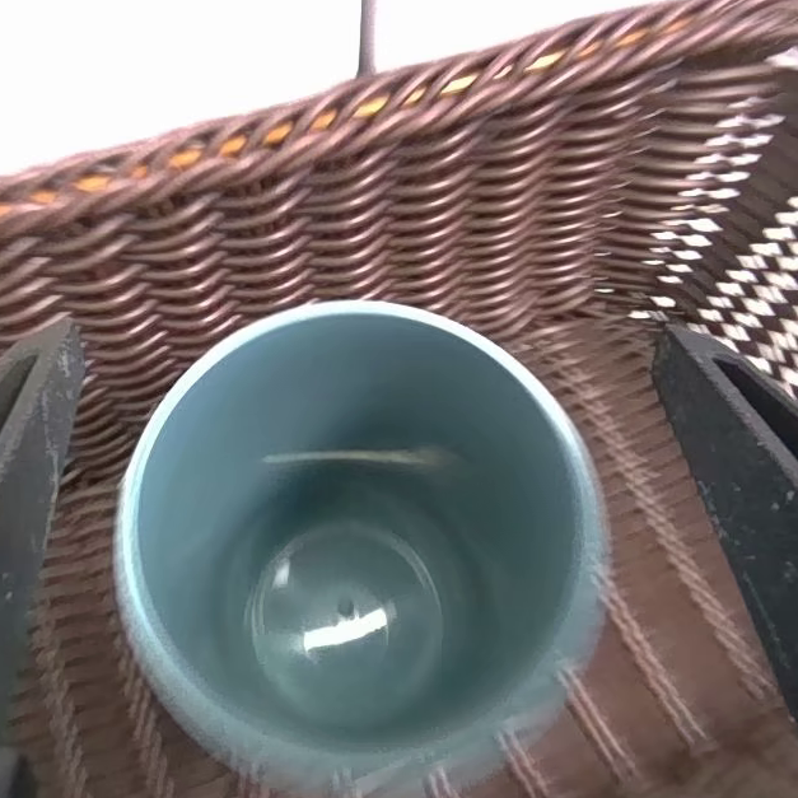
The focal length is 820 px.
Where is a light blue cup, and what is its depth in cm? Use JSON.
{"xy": [363, 546], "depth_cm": 20.0}
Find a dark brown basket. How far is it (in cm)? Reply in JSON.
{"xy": [691, 162], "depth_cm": 22.4}
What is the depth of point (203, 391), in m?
0.14
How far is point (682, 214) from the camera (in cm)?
23.9
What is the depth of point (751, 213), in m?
0.23
